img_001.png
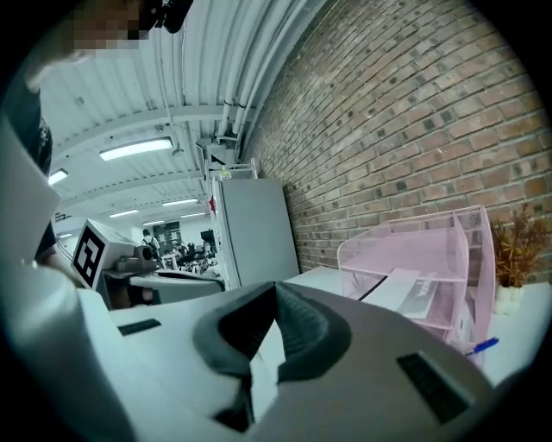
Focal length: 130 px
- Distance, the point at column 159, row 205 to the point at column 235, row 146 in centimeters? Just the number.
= 306
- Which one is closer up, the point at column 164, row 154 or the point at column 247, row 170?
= point at column 247, row 170
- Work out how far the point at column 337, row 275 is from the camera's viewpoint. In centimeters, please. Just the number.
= 66
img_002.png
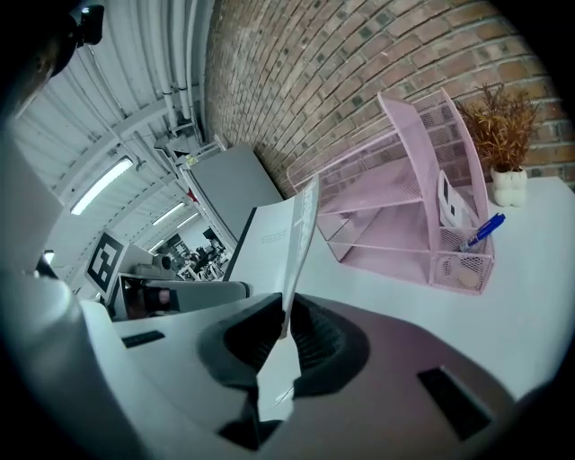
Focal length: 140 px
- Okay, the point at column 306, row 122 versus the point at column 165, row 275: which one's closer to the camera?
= point at column 165, row 275
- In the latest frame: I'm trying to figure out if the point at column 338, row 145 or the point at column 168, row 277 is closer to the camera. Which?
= point at column 168, row 277
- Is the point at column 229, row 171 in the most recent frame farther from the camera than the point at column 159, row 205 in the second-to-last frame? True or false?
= False
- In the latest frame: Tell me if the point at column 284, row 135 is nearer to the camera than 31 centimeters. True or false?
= False
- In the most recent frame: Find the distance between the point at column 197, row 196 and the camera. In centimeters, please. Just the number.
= 81
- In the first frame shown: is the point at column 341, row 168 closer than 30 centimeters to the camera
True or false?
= False
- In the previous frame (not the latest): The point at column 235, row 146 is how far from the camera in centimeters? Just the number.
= 195
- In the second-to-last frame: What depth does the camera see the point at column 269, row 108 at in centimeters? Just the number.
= 116
